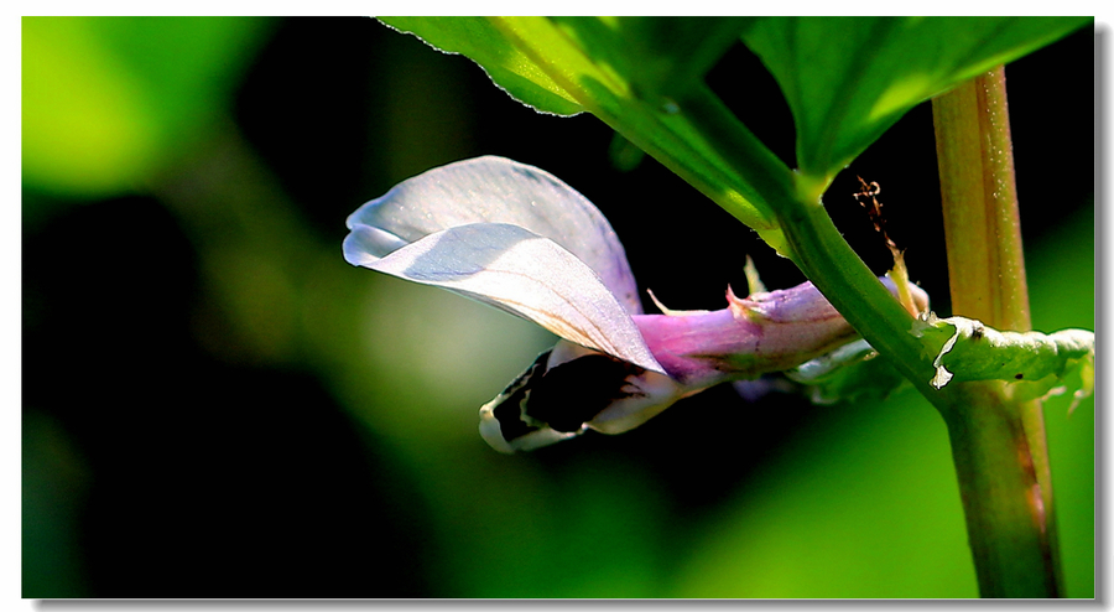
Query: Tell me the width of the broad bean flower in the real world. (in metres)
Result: about 0.012 meters
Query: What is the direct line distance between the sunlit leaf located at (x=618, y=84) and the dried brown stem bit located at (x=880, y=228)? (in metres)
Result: about 0.023 meters
